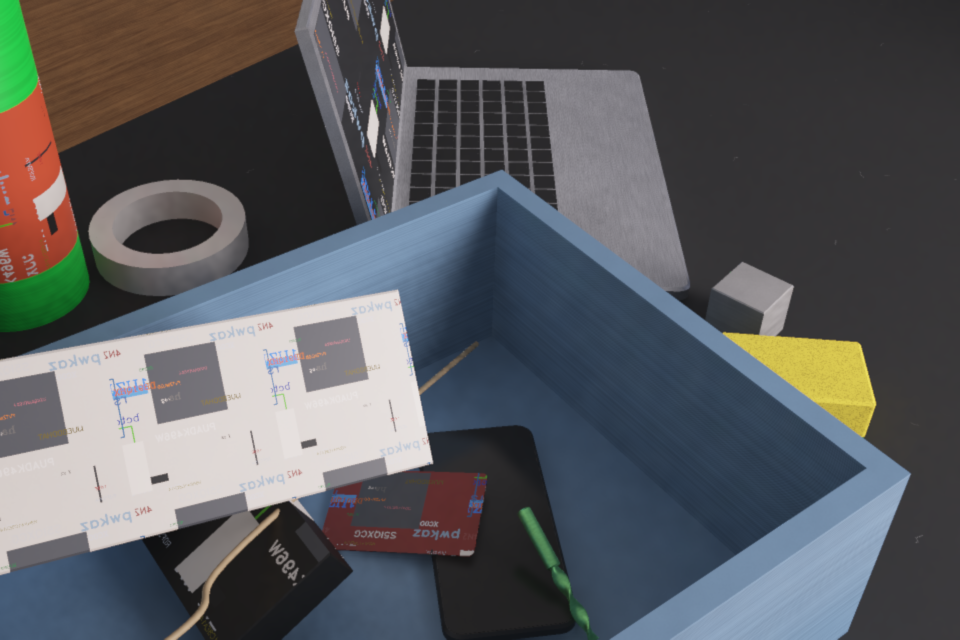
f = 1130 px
the depth at the spot at pixel (58, 60)? (in mm) Answer in JSON.

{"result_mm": 2527}

what is distance of the cube @ (749, 302) to the camera
(in mm) Answer in JSON.

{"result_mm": 720}

What is the depth value of the laptop @ (488, 130)? (in mm) Answer in JSON.

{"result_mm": 924}

How far back from the lens is the box @ (255, 575)? (in mm) Answer in JSON.

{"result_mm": 544}

how far away is the spot at pixel (886, 61) from the camera in this shot
(in mm) Answer in JSON.

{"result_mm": 1062}

What's the z-distance of the spot at pixel (528, 127) from the camera? (in mm) Answer in JSON.

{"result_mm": 931}

Find the depth of the spot at pixel (691, 342). (in mm) Answer in JSON.

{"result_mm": 572}

I need the actual distance from the box @ (255, 575) to the laptop @ (488, 130), not the on-screen one. (in mm) Answer in JSON.

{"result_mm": 485}

